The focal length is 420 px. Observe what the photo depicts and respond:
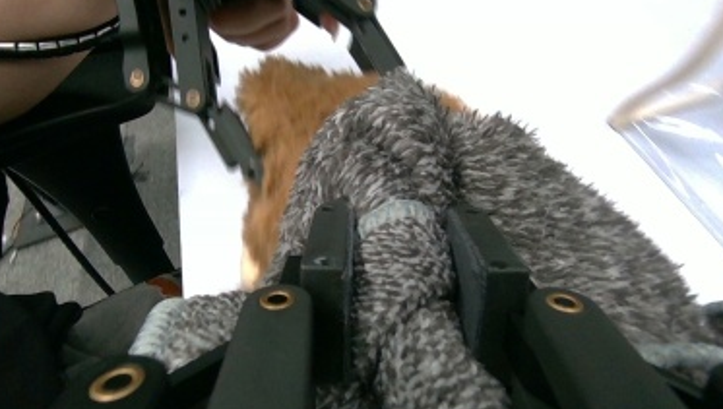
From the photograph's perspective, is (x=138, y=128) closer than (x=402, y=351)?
No

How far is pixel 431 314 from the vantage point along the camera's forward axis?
0.265 feet

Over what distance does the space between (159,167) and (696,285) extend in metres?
1.427

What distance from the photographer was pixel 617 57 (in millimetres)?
320

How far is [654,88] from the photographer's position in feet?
0.790

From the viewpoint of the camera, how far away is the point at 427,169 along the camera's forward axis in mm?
108

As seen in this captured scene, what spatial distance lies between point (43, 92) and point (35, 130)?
34 mm

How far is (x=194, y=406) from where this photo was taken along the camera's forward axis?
64mm

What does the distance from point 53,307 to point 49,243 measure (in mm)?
1102

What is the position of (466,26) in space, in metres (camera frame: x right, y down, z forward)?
(0.093, -0.158, 0.373)

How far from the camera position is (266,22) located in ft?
0.688

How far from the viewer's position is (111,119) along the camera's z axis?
13.73 inches

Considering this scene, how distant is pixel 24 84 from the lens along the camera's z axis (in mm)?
301

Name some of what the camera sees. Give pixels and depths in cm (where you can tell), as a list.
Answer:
- grey sweater (526, 192)
- brown fur (278, 105): 18.9 cm

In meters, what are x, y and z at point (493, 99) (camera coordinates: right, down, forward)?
(0.099, -0.079, 0.316)

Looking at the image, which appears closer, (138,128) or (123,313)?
(123,313)

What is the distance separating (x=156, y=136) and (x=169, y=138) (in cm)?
6.3

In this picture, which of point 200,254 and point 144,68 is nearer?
point 144,68
